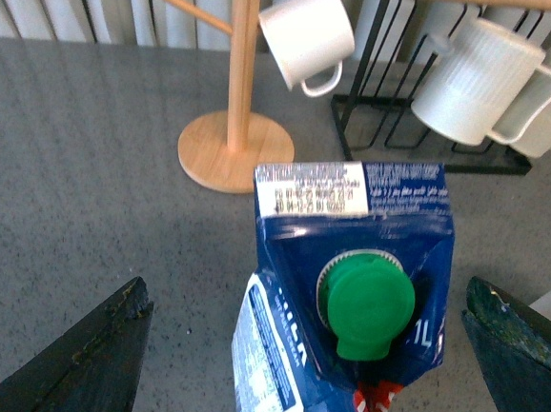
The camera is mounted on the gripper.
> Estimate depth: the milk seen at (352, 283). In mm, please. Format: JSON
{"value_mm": 120}
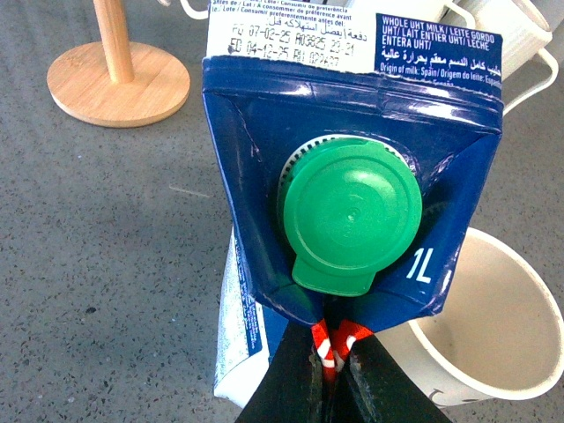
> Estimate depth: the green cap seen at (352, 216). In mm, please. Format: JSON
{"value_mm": 77}
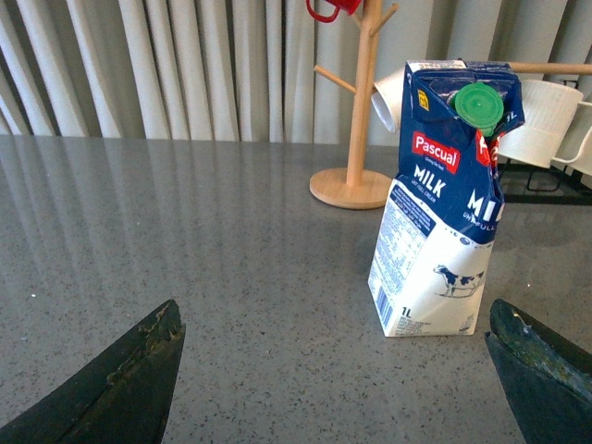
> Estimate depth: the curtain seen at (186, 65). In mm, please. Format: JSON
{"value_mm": 665}
